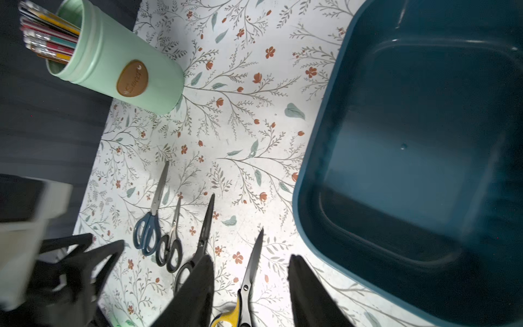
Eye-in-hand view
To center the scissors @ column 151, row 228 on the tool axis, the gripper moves 199 millimetres to the left and 178 millimetres down.
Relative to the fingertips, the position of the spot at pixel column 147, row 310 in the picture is lower.
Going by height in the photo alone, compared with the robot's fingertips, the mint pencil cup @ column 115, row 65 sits higher.
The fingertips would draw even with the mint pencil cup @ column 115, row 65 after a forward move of 210 millimetres.
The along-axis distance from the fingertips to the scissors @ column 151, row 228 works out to 197 millimetres.
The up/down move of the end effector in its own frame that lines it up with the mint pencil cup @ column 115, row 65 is 85 millimetres up.
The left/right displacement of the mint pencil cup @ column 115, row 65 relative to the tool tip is 189 millimetres to the left.
